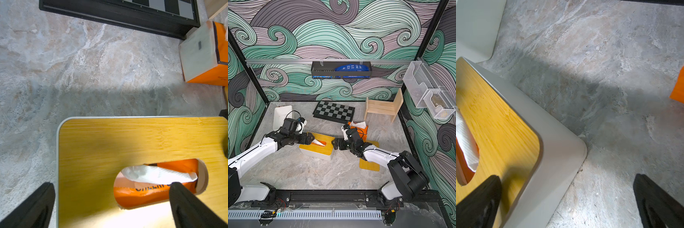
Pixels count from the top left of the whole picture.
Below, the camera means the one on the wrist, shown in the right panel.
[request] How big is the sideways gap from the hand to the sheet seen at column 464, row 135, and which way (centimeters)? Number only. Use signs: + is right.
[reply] -10.4
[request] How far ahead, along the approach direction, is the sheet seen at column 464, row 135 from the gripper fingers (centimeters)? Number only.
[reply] 4.8
